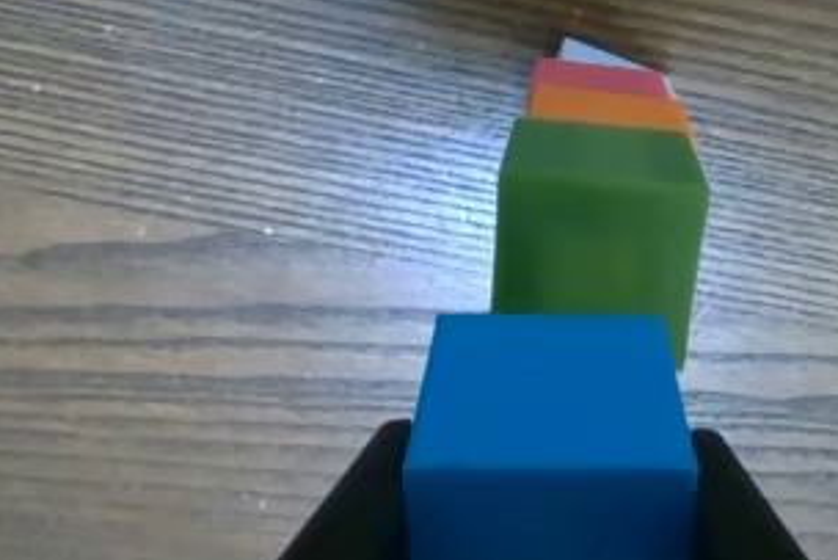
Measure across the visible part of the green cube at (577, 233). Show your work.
Real size ≈ 2.5 cm
Edge pixels: (498, 222), (697, 251)
Size in pixels = √((697 − 498)² + (251 − 222)²) = 201 px
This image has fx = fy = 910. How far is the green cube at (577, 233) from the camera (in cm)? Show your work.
Depth = focal length × real size ÷ size in pixels = 910 × 2.5 ÷ 201 = 11.3 cm
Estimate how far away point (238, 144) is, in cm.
22.0
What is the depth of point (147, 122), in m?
0.219
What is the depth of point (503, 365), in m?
0.090
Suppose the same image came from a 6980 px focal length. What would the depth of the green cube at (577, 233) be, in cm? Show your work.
Depth = focal length × real size ÷ size in pixels = 6980 × 2.5 ÷ 201 = 86.8 cm
